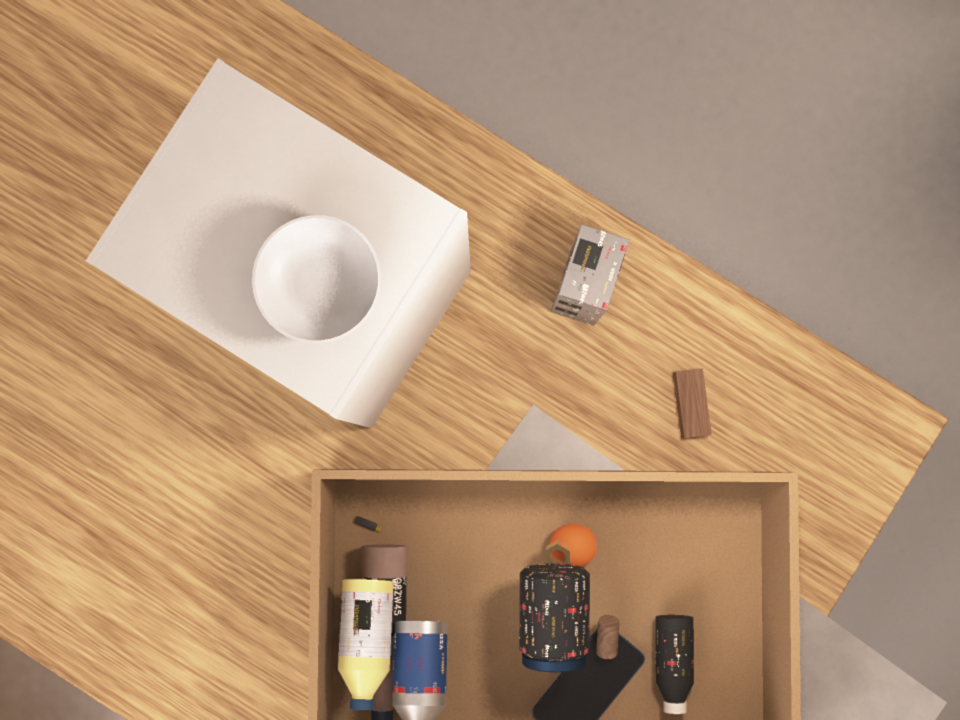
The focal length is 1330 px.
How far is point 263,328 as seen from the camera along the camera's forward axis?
138.4 centimetres

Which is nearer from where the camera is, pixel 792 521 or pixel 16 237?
pixel 792 521

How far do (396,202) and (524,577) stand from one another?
53.4cm

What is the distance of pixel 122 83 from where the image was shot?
185.6cm

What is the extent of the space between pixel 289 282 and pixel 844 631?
920mm

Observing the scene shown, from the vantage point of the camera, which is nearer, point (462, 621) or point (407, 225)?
point (407, 225)

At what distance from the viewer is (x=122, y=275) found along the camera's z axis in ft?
4.556

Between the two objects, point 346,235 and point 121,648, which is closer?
point 346,235

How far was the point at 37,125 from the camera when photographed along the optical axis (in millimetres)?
1852

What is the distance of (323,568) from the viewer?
167.8 cm

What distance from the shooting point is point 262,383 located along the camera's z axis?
1825mm

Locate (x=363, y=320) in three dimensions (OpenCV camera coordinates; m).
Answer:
(-0.118, -0.040, 1.350)

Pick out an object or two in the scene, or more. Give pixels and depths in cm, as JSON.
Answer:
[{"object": "cylinder", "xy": [607, 636], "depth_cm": 174.5}, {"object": "bottle", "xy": [674, 660], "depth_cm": 174.2}]

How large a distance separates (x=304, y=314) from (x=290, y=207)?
114mm

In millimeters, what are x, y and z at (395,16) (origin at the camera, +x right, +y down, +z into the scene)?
(-170, -690, 2676)

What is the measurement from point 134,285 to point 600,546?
74.5 centimetres

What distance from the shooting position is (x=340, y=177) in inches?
54.95

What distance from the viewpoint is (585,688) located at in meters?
1.781
